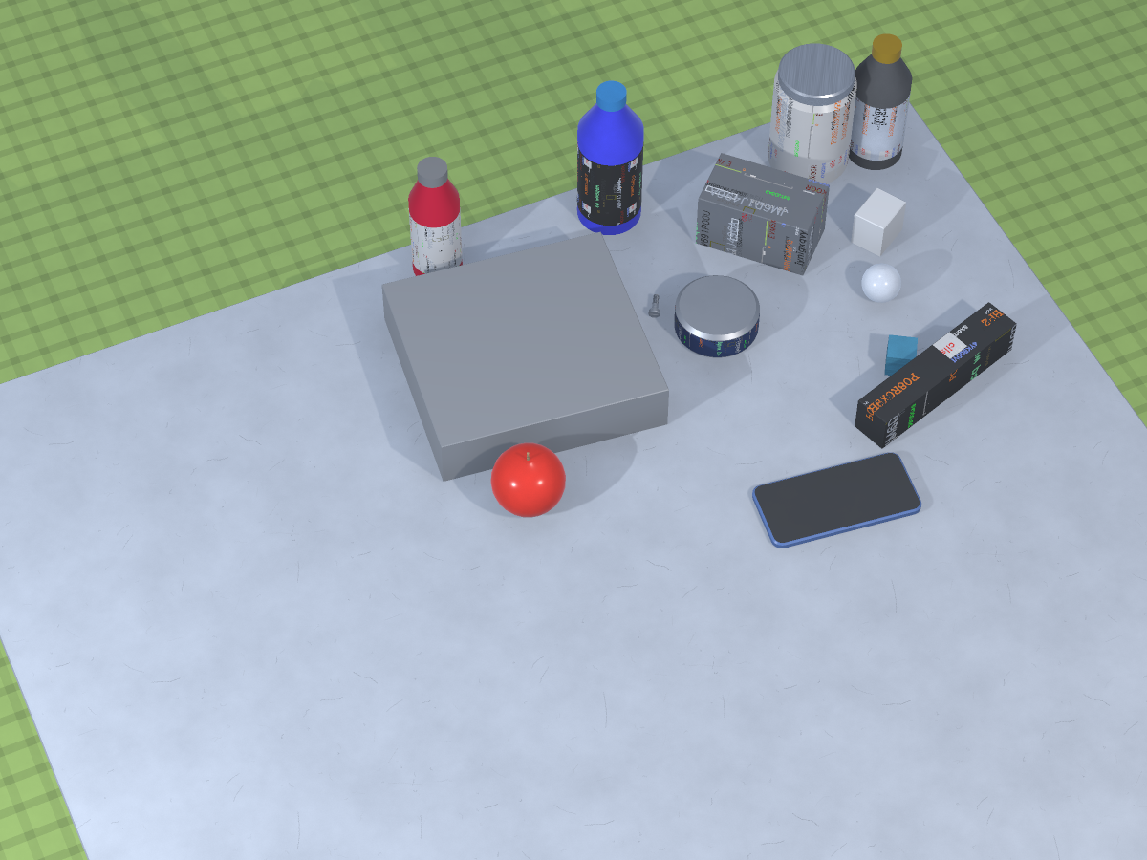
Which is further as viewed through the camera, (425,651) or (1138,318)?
(1138,318)

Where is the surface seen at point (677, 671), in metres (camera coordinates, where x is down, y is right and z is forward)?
(0.222, 0.095, 2.573)

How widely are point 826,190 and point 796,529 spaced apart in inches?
15.13

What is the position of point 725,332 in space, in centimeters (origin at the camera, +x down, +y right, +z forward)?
(-9.7, 15.1, 277.0)

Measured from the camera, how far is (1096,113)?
3.920m

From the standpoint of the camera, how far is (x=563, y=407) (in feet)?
8.812

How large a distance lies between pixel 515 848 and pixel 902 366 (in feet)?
2.130

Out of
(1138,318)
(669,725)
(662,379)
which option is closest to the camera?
(669,725)

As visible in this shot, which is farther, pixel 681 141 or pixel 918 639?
pixel 681 141

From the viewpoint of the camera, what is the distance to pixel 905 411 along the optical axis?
106.65 inches

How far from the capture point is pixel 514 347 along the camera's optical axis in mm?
2730

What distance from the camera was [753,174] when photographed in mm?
2850

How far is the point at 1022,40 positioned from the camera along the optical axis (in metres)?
4.006

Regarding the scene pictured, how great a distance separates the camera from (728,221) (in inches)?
111.77

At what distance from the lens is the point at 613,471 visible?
2710 mm

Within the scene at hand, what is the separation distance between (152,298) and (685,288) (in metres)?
1.129

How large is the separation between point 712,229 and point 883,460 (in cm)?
32.0

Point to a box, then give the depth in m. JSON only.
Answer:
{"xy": [762, 214], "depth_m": 2.817}

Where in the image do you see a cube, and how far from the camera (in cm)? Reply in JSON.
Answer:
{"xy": [899, 353], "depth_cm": 276.3}
